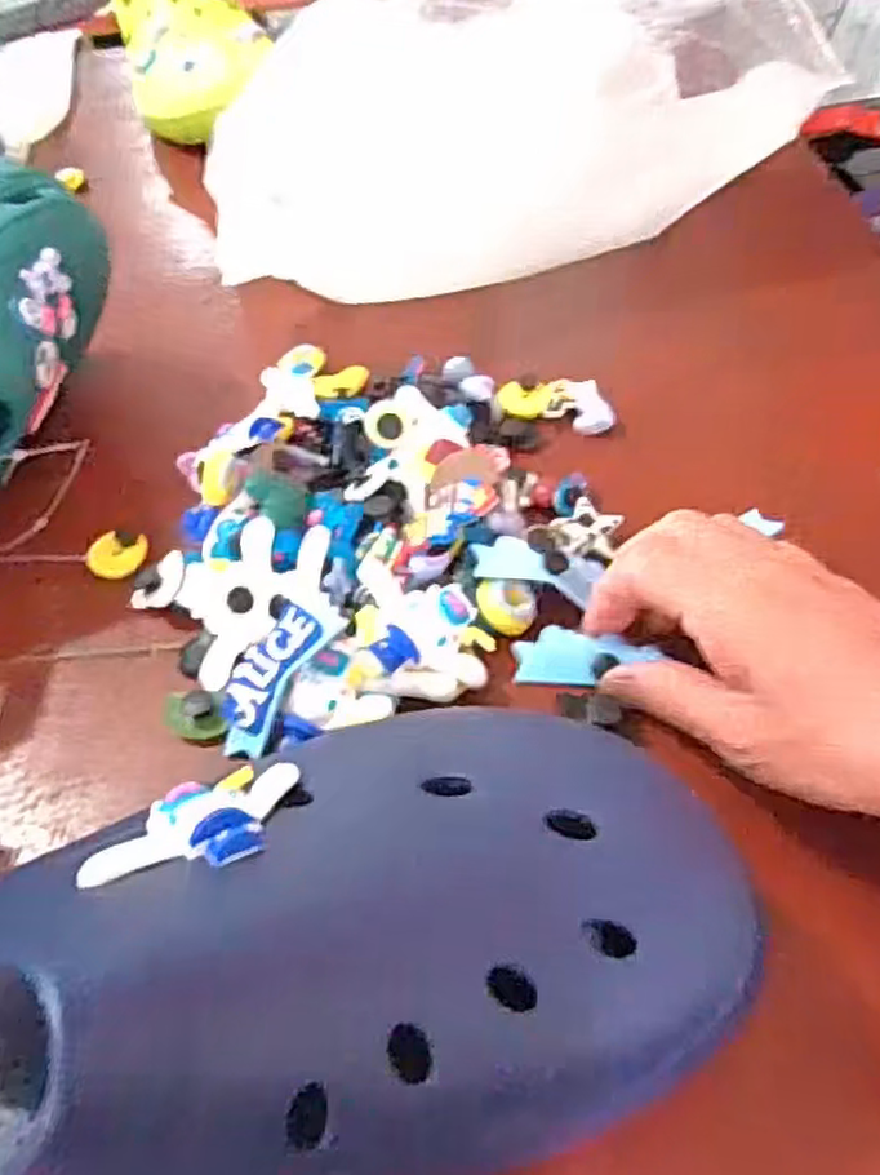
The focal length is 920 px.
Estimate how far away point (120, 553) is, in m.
0.39
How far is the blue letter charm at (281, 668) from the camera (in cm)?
32.1
